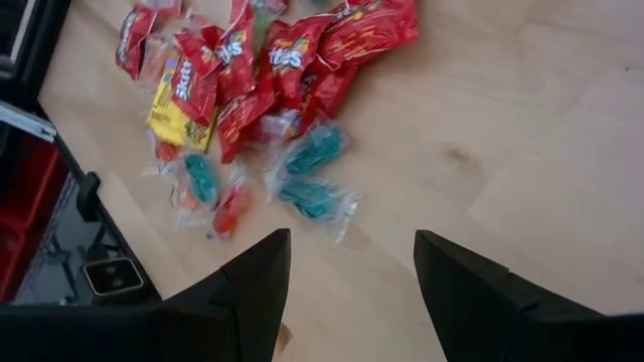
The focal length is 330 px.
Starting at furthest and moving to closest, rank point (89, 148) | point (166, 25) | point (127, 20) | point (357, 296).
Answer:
point (89, 148) → point (127, 20) → point (166, 25) → point (357, 296)

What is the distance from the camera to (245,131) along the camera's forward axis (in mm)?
248

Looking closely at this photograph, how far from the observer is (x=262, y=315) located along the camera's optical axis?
2.85 inches

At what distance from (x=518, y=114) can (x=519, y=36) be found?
4.3 cm

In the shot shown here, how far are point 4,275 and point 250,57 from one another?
2.177m

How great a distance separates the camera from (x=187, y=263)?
30.3cm

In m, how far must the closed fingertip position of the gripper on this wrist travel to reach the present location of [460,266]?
0.039

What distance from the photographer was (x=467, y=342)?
0.075m

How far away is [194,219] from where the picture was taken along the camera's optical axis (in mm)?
292

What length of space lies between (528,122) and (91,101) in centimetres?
50.2

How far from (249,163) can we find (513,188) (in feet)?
0.628

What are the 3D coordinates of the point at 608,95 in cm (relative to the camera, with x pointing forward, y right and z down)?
(15.5, 13.7, -4.3)

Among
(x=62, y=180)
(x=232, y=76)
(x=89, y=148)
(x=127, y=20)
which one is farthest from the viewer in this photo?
(x=62, y=180)

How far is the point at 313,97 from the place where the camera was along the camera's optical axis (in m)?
0.229

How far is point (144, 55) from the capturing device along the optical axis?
1.172 ft

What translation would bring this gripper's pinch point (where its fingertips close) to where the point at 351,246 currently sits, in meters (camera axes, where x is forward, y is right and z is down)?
(0.109, 0.009, 0.024)

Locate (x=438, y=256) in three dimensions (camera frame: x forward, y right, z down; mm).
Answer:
(87, 31, 20)

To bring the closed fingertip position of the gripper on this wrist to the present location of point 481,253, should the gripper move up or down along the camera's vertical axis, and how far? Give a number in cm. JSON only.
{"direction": "down", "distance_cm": 2.0}

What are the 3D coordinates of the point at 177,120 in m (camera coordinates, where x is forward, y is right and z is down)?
(0.307, -0.138, -0.061)

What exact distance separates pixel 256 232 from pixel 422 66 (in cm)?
17.2

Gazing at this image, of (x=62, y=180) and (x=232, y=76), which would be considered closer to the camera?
(x=232, y=76)

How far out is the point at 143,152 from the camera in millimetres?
355

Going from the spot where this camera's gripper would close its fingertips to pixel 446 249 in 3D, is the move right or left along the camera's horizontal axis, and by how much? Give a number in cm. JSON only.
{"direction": "right", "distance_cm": 2.2}

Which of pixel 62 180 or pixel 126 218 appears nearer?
pixel 126 218

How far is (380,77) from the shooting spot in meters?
0.218

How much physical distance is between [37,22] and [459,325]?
70.6 centimetres

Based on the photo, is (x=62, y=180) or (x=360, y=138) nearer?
(x=360, y=138)
